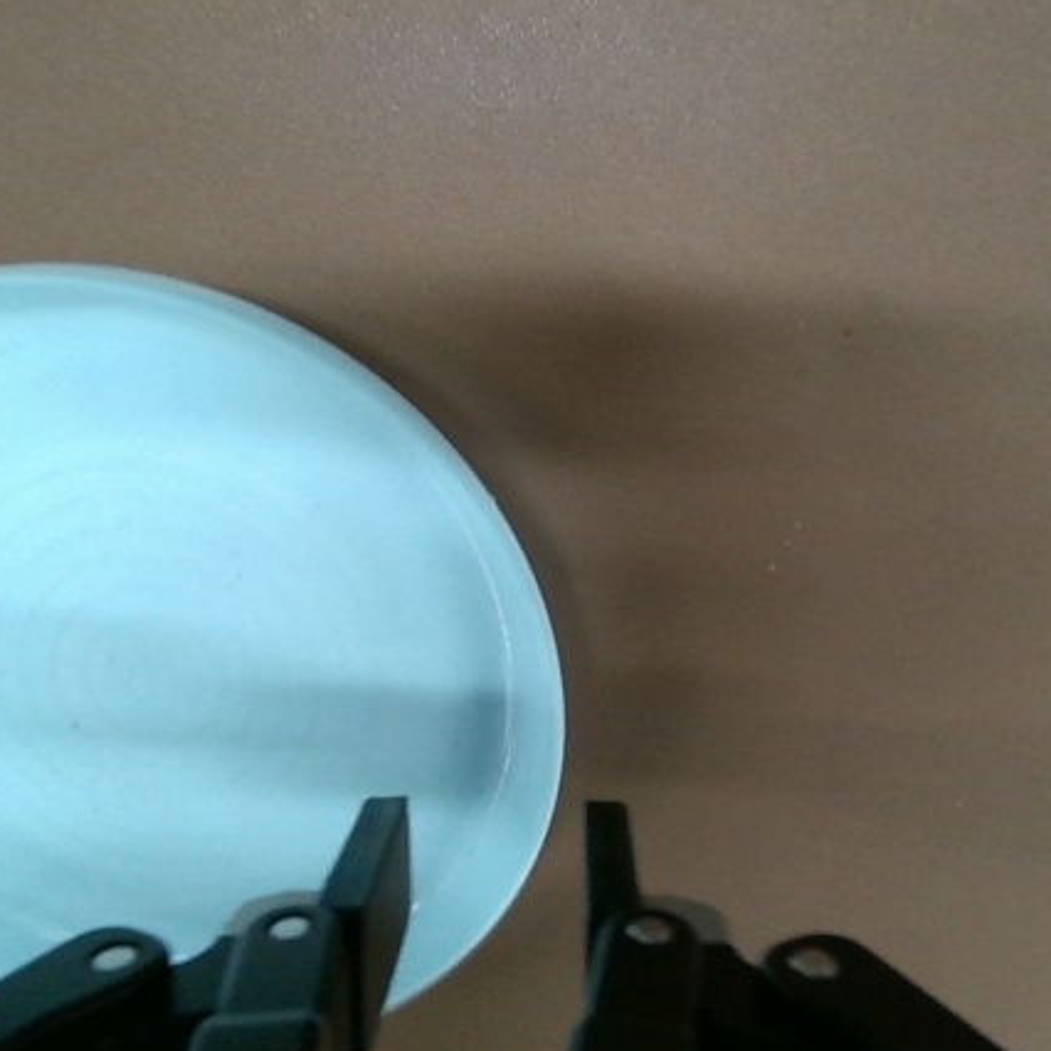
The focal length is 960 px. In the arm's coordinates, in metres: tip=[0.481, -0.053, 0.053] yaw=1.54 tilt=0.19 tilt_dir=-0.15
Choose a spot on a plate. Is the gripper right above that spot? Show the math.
Plate: pixel (139, 590)
Where the gripper would land: (517, 718)
Gap right in the image ≈ -0.083 m
Gap up in the image ≈ 0.028 m
Image right, in the arm's axes = (cos(yaw), sin(yaw)) = (cos(1.54), sin(1.54)) = (0.031, 1.000)
Image up, in the arm's axes = (-sin(yaw), cos(yaw)) = (-1.000, 0.031)
Move = gap right × image right + gap up × image up = -0.083 × (0.031, 1.000) + 0.028 × (-1.000, 0.031) = (-0.031, -0.082) m
New position = tip + move = (0.481, -0.053) + (-0.031, -0.082) = (0.450, -0.135) m
Distance to move = √((-0.031)² + (-0.082)²) = 0.088 m
Lined up (within 0.02 m)? 0.088 ≥ 0.02, so no
